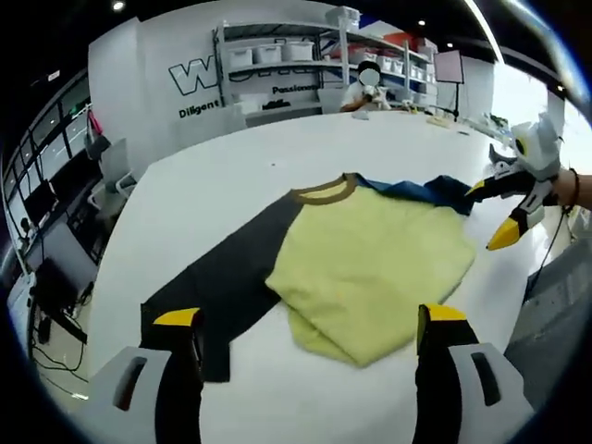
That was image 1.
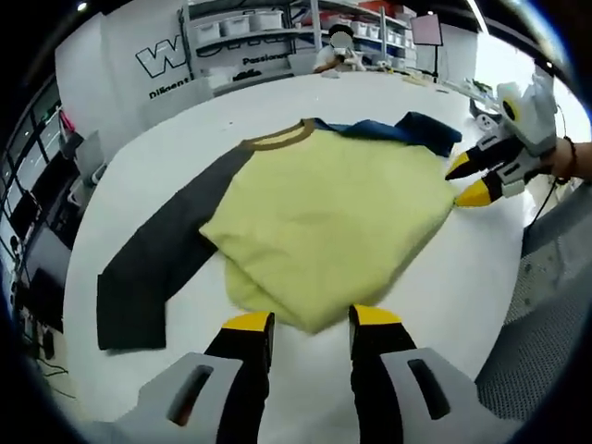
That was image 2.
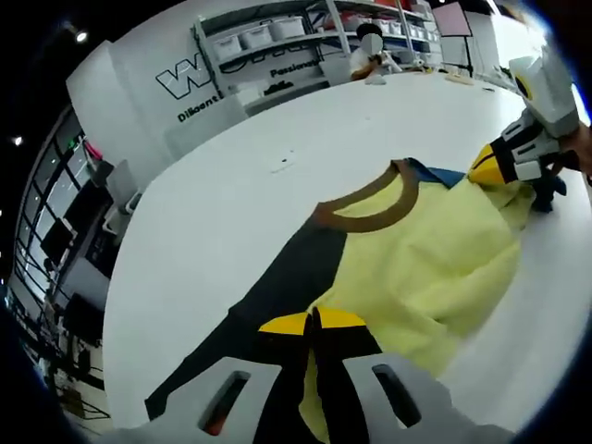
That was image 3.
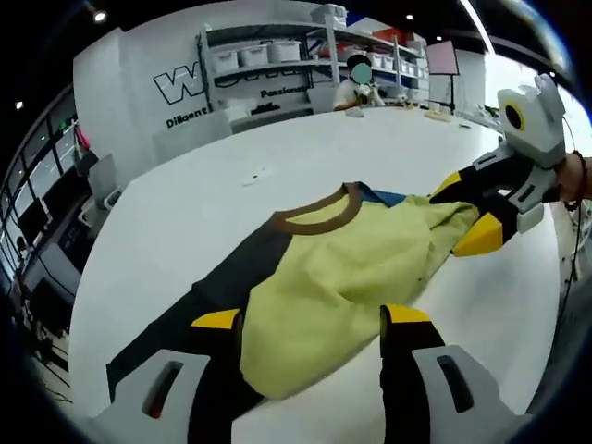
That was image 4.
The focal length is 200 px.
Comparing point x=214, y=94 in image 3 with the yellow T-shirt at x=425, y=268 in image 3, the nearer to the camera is the yellow T-shirt at x=425, y=268 in image 3.
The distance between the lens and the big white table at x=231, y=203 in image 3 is 12 inches.
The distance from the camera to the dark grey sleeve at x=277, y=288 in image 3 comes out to 7 inches.
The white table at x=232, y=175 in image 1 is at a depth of 18 inches.
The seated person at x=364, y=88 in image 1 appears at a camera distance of 50 inches.
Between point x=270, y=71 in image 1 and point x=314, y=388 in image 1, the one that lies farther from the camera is point x=270, y=71 in image 1.
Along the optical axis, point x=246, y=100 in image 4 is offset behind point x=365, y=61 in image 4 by 31 inches.
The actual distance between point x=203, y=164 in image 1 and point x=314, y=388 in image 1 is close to 26 inches.
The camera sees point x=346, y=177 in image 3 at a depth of 10 inches.
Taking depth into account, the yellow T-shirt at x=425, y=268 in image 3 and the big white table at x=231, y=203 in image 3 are 11 inches apart.
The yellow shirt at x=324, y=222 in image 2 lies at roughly 7 inches from the camera.
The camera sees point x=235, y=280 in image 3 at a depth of 8 inches.
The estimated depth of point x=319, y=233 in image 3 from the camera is 8 inches.
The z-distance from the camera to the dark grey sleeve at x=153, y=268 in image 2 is 6 inches.
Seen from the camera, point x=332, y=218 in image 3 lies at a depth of 8 inches.
